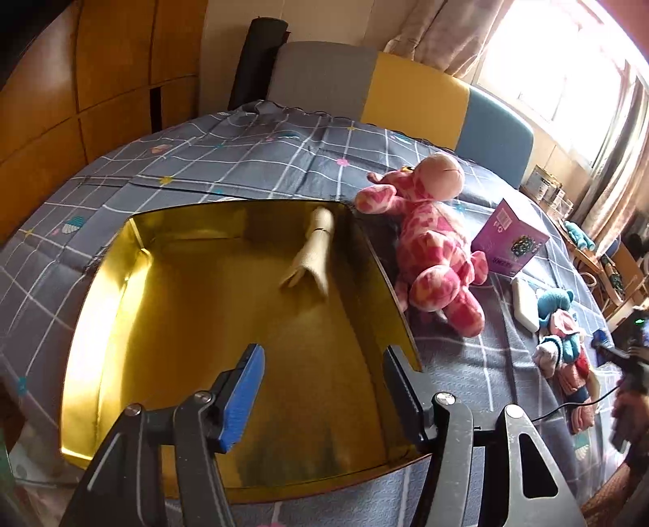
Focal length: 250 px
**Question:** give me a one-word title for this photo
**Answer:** bedroom

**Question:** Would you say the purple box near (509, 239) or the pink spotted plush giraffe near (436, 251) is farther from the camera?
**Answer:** purple box

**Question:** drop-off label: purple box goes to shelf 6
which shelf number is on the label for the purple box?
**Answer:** shelf 6

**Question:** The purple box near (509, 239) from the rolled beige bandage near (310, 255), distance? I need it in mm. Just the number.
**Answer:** 311

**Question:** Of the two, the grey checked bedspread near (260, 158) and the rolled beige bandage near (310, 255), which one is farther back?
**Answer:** grey checked bedspread

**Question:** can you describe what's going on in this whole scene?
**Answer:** a shiny gold tray is sitting on a bed with a checked cover, and a small pale object is in or over it. a pink plush toy, a purple box and some other bits lie beside the tray, with black gripper jaws in the foreground. sunlight comes in through a window with curtains.

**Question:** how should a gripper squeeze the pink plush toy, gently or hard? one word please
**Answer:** gently

